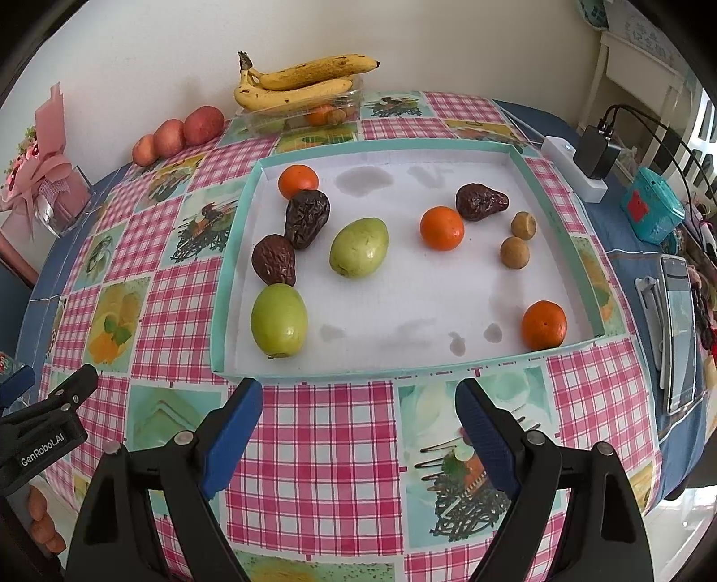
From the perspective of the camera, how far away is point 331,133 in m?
0.328

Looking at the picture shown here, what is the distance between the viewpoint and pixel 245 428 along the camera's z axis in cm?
9.0

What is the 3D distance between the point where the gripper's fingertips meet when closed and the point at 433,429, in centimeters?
7.6

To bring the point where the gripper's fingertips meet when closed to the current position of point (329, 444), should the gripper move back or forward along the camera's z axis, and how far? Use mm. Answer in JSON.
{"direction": "forward", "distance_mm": 38}

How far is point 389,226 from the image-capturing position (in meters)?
0.236

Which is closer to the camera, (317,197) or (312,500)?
(312,500)

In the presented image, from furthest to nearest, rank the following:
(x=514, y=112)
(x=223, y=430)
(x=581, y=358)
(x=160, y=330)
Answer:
(x=514, y=112), (x=160, y=330), (x=581, y=358), (x=223, y=430)

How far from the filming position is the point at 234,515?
14.2 cm

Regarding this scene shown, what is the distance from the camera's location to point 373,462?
0.521 feet

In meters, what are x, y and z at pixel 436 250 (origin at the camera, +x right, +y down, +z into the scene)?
(0.066, -0.048, 0.222)

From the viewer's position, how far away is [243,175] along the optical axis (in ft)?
0.986

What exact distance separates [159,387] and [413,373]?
21.7 centimetres

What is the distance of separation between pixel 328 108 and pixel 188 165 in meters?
0.243

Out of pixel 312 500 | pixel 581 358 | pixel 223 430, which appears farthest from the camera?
pixel 581 358

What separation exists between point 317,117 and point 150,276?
31.0cm

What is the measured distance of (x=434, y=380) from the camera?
18.1 cm

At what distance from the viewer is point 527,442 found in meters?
0.065

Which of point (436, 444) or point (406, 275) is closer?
point (436, 444)

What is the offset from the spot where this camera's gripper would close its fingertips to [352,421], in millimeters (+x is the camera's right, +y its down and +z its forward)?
(-4, 40, 44)

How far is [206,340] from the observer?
0.690ft

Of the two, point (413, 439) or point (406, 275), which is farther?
point (406, 275)

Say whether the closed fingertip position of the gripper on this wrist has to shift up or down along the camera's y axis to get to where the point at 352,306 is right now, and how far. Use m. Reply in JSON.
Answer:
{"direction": "up", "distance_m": 0.037}

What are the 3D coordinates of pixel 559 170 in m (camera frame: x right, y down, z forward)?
(0.287, -0.194, 0.274)

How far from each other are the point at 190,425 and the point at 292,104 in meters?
0.394

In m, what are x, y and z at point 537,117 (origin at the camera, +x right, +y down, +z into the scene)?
(0.359, -0.379, 0.360)

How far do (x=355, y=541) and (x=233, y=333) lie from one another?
0.179m

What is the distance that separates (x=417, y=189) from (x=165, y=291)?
284 mm
